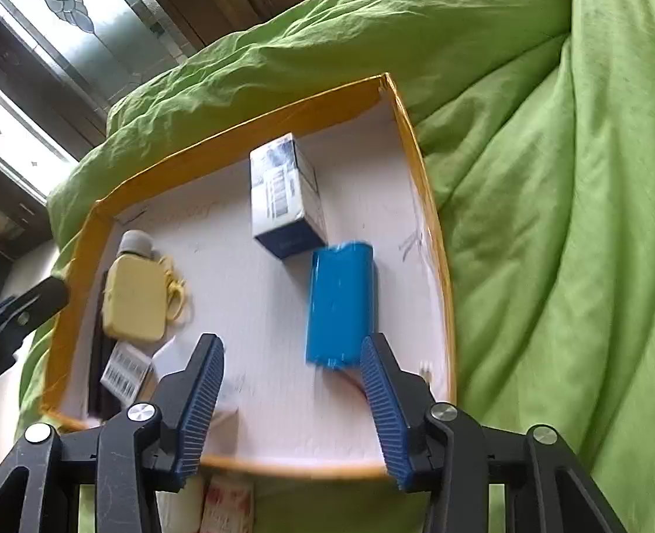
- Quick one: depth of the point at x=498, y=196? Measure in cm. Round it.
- 19 cm.
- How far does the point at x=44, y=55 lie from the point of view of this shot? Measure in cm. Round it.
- 79 cm.
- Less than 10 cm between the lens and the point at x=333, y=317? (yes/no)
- No.
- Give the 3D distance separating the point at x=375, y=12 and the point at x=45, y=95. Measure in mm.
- 1364 mm.
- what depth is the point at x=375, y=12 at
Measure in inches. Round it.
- 9 in.
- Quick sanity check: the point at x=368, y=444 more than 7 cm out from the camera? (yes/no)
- Yes.
